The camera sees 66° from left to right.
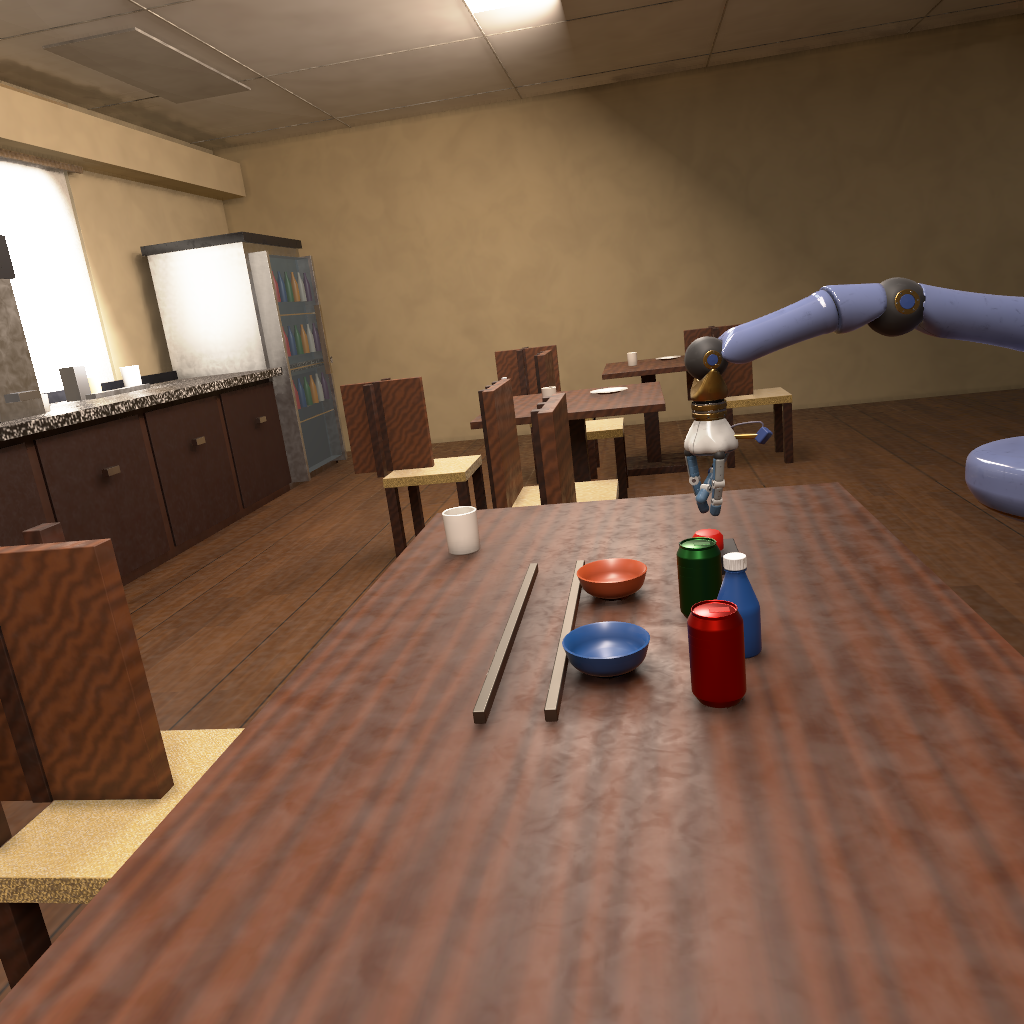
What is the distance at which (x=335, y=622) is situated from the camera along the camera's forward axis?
3445 millimetres

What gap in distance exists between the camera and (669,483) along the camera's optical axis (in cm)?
516.3

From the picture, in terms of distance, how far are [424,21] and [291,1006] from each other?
18.028 feet

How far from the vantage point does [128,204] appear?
243.43 inches

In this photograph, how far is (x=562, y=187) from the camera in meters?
7.127

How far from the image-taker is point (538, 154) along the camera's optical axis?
708.4cm

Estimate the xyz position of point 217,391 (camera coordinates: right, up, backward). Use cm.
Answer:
(-204.8, 83.8, -547.8)

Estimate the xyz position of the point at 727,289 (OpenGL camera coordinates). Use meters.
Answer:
(1.956, 2.020, -7.150)

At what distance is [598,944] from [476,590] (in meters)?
0.864

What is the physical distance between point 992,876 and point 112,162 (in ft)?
21.600

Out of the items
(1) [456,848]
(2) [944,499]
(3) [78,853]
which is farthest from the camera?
(2) [944,499]

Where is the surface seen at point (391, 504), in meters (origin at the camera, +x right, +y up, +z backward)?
(-0.628, 0.039, -4.102)

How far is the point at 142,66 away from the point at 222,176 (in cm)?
216.3

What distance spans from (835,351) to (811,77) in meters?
2.294

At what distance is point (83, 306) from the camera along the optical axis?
5579 mm

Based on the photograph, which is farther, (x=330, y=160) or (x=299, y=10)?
(x=330, y=160)

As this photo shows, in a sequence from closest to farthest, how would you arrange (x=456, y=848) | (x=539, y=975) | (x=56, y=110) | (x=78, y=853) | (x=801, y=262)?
(x=539, y=975) → (x=456, y=848) → (x=78, y=853) → (x=56, y=110) → (x=801, y=262)

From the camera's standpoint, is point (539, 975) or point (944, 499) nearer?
point (539, 975)

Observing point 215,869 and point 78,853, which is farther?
point 78,853

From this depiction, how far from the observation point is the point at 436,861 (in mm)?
748

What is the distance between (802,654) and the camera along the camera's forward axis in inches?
41.87

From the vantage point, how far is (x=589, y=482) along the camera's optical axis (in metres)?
3.434

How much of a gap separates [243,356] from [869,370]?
17.879ft
